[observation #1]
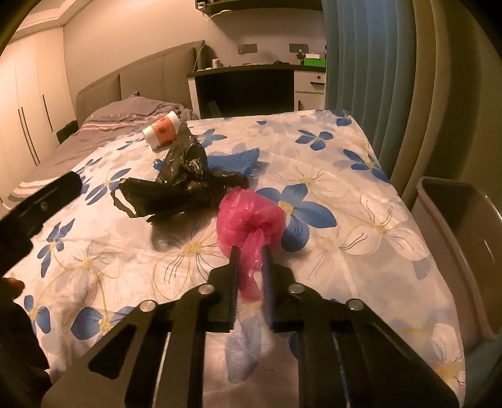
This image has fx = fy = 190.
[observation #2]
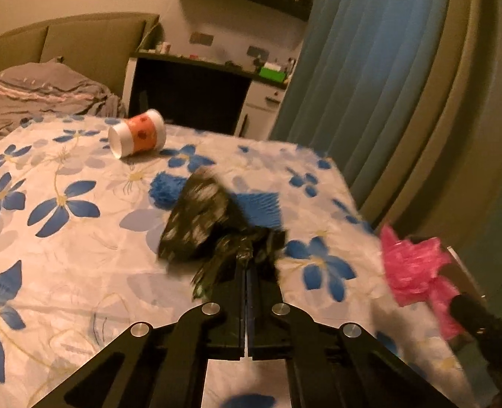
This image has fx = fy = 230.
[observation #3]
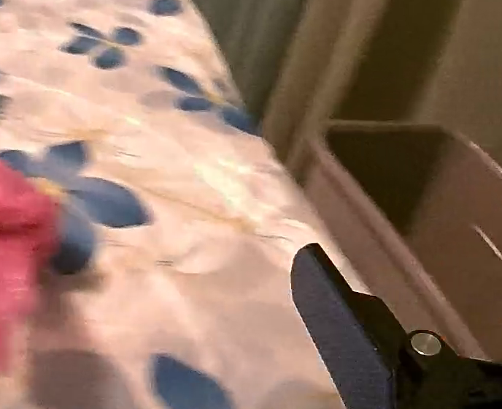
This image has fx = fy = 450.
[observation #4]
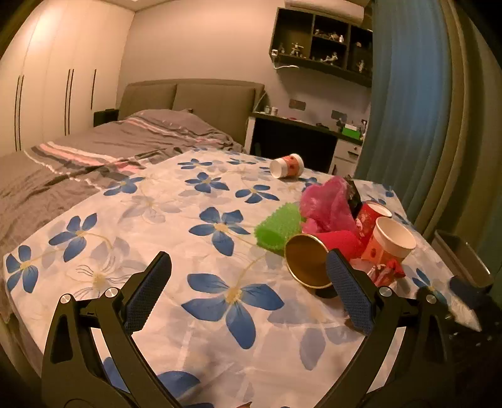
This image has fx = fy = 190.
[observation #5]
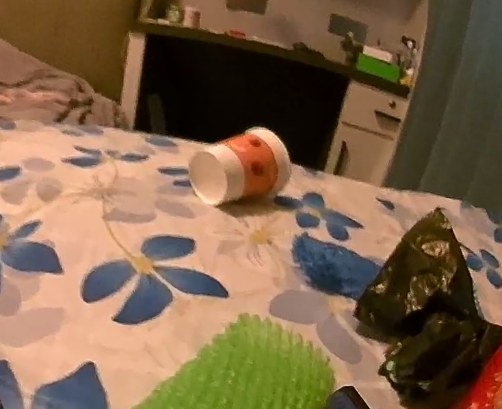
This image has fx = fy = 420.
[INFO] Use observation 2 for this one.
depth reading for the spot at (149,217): 24.5cm.
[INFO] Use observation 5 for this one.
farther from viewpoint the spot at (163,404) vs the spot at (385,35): The spot at (385,35).
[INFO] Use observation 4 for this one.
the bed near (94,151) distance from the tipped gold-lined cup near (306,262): 131.9cm.
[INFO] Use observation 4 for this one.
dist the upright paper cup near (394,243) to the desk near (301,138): 154.6cm.
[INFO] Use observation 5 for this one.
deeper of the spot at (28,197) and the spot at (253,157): The spot at (253,157).
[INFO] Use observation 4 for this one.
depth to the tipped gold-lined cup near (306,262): 23.3cm.
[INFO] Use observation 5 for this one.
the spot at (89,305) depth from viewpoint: 23.3cm.
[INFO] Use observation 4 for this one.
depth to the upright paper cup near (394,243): 18.0cm.
